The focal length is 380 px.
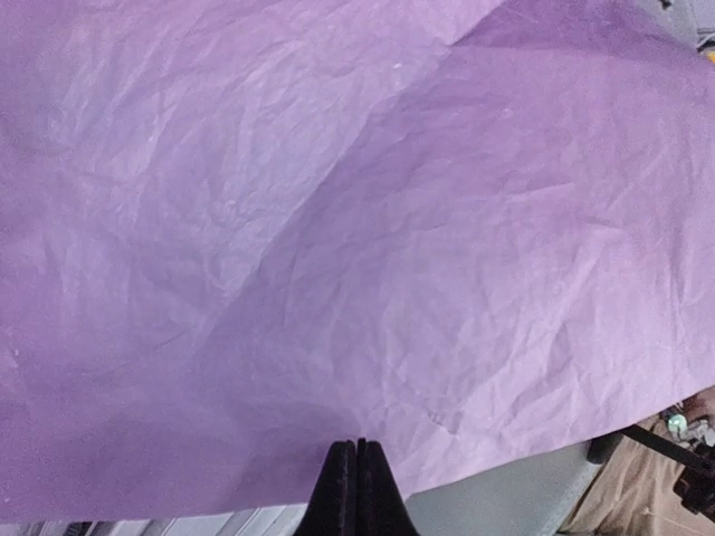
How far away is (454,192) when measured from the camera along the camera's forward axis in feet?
0.380

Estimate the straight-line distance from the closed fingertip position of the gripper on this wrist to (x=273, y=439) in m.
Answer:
0.023

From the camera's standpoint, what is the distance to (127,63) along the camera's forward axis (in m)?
0.075

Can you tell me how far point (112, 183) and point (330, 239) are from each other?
0.203ft

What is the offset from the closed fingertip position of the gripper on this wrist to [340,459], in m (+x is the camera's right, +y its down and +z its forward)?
(-0.004, -0.006, -0.014)

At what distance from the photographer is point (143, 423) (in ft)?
0.290

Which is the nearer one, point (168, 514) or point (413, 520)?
point (168, 514)

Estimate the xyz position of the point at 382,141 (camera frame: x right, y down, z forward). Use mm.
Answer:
(9, -38, 116)

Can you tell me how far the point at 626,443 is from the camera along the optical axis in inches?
20.41

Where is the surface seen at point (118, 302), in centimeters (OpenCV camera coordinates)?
(-6.1, 1.0, 8.5)

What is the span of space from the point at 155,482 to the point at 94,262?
0.209ft

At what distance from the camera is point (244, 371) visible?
0.099 m

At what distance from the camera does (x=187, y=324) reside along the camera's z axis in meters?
0.096

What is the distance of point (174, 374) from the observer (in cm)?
9.4

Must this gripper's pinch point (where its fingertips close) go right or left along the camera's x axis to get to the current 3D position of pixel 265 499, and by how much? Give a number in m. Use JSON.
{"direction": "left", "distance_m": 0.026}

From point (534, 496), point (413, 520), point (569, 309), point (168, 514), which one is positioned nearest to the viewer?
point (168, 514)

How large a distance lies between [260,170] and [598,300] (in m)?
0.117

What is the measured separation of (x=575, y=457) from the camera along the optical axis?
0.315 metres

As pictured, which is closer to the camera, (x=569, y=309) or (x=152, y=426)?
(x=152, y=426)

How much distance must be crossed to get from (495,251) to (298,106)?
0.073 meters

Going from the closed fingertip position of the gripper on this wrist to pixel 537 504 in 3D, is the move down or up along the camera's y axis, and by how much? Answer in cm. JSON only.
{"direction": "down", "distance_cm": 18.6}

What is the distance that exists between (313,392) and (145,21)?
0.360 feet

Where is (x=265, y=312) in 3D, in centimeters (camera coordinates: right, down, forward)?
(-2.5, 1.4, 10.3)

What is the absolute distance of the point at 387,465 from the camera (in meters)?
0.077

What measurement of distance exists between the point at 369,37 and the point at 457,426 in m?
0.122

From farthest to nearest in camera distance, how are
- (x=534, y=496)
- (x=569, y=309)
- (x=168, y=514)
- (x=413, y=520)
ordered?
(x=534, y=496) > (x=413, y=520) > (x=569, y=309) > (x=168, y=514)

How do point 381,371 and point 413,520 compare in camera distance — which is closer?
point 381,371
